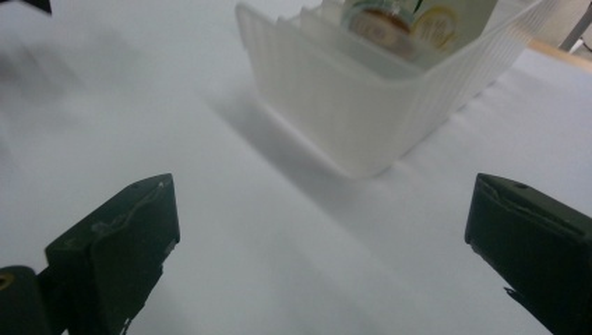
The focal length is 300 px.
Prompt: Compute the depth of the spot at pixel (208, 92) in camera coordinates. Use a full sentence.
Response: Judging by eye, the spot at pixel (208, 92) is 28.0 cm from the camera.

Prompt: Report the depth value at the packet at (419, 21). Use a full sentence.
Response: The depth of the packet at (419, 21) is 21.0 cm.

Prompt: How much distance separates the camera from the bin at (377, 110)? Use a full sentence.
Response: The picture puts the bin at (377, 110) at a depth of 17.3 cm.

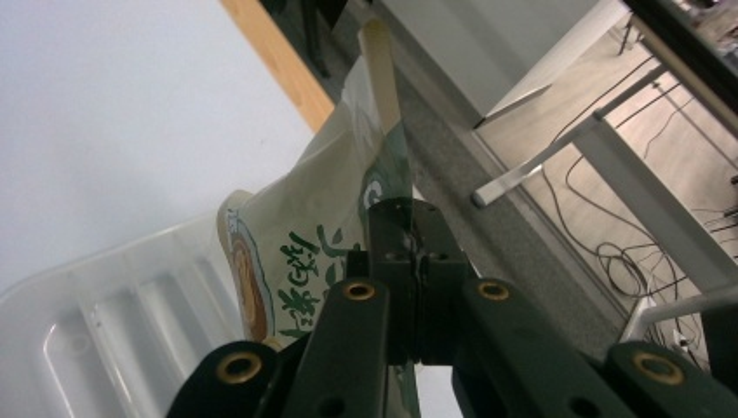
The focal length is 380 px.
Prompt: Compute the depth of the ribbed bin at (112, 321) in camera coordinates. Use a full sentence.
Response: Judging by eye, the ribbed bin at (112, 321) is 23.1 cm from the camera.

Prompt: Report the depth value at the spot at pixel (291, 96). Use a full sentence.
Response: The depth of the spot at pixel (291, 96) is 40.8 cm.

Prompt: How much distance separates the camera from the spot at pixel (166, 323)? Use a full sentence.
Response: The picture puts the spot at pixel (166, 323) at a depth of 24.3 cm.

